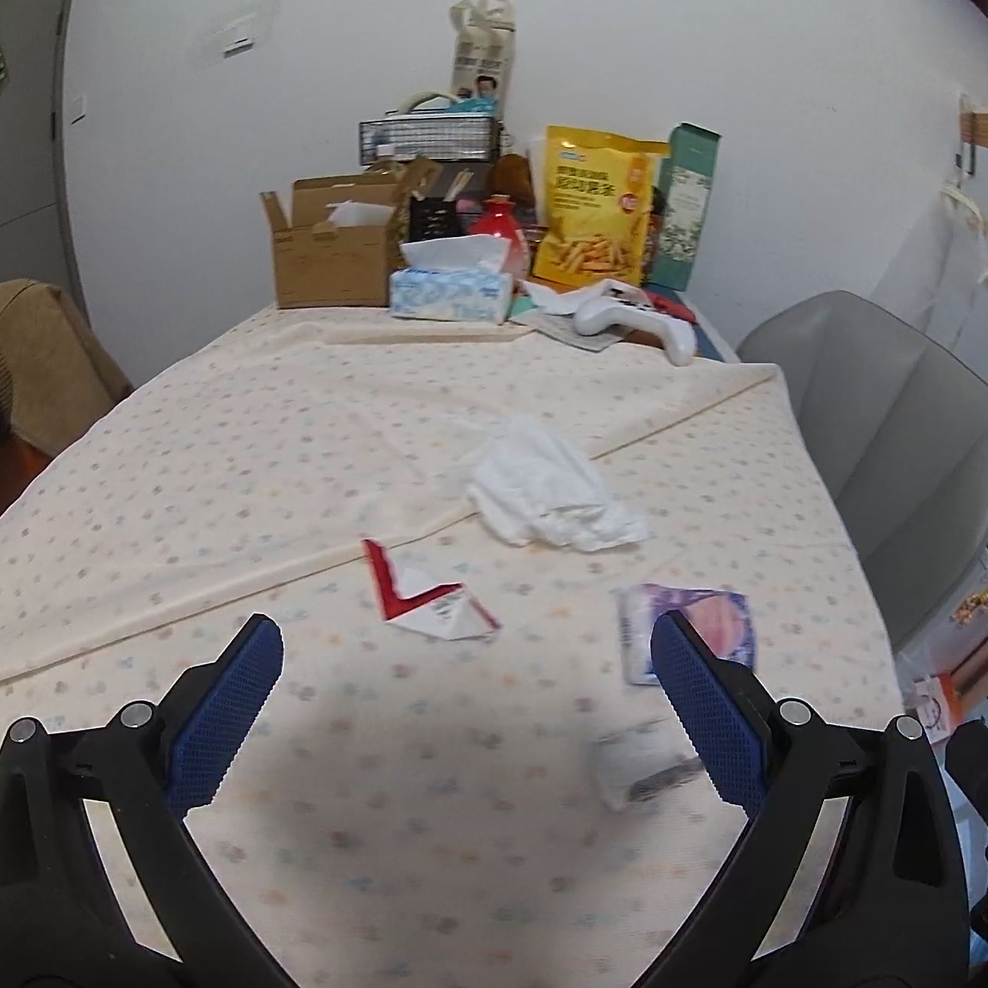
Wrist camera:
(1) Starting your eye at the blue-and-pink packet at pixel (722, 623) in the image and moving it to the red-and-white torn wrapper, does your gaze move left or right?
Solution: Left.
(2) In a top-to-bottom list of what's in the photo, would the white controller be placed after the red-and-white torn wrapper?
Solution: No.
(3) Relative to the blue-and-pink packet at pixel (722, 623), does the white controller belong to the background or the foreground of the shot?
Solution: The background.
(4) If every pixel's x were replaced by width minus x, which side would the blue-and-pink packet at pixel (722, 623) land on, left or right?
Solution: Left.
